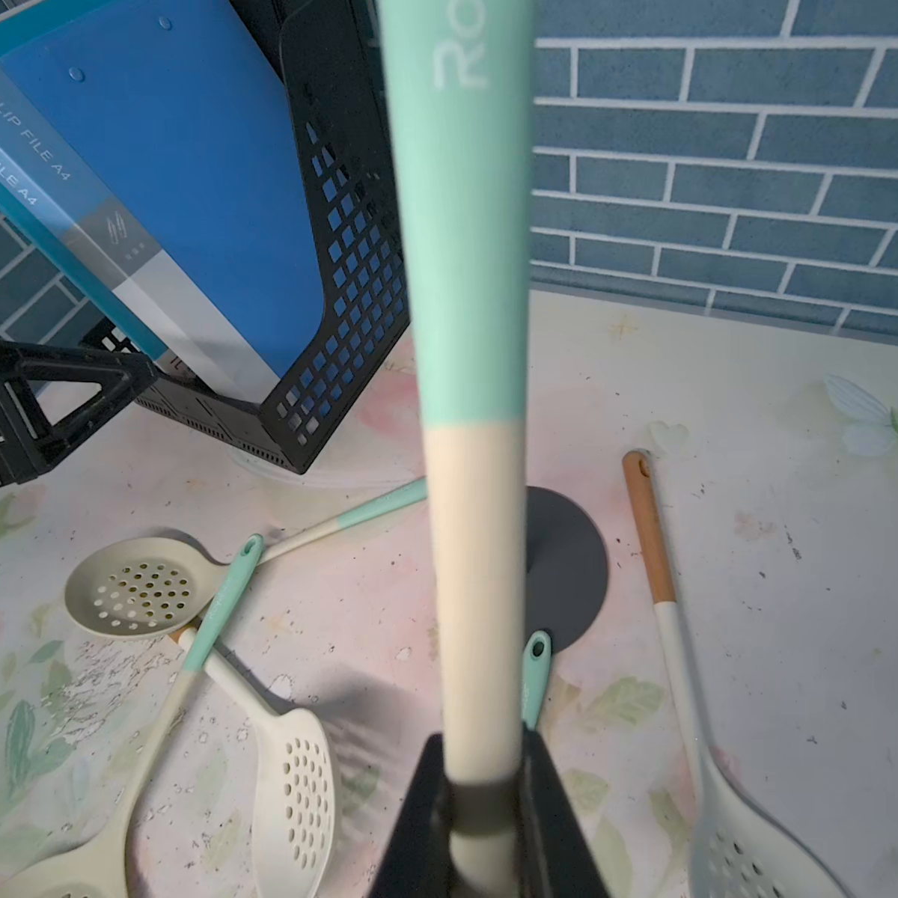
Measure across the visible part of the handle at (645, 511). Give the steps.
Actual size: about 12.1 cm
Edge pixels: (633, 451), (664, 602)
Apparent size = sqrt((664 - 633)^2 + (602 - 451)^2) = 154 px
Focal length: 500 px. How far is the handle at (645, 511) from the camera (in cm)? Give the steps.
Depth = focal length * actual size / apparent size = 500 * 12.1 / 154 = 39.3 cm
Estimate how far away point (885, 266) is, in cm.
44.4
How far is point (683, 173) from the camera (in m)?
0.469
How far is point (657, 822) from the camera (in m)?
0.320
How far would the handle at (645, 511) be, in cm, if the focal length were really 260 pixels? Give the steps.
Depth = focal length * actual size / apparent size = 260 * 12.1 / 154 = 20.4 cm
